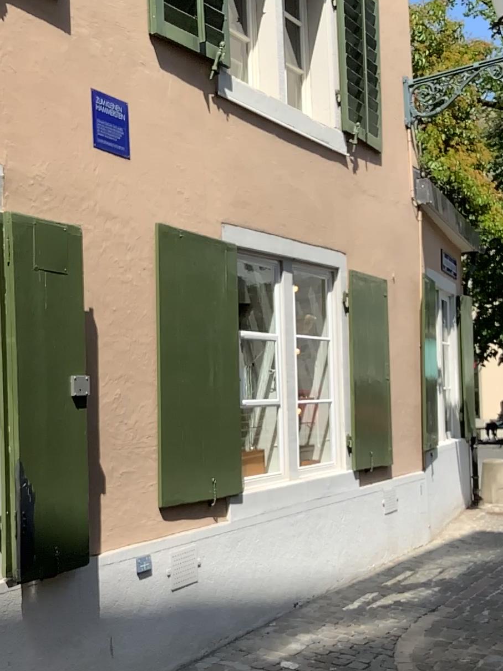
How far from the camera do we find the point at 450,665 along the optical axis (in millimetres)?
4486

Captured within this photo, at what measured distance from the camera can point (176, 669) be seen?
449 centimetres

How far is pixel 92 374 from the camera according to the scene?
4.14 metres

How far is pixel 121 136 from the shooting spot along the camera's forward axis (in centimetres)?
446

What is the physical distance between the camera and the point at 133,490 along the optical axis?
4.39m

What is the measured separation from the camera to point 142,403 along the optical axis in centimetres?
448

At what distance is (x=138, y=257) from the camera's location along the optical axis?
4.53 meters

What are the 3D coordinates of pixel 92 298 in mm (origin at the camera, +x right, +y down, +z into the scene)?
(-748, -170, 4192)

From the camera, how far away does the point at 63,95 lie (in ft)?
13.5

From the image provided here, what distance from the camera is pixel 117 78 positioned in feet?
14.8
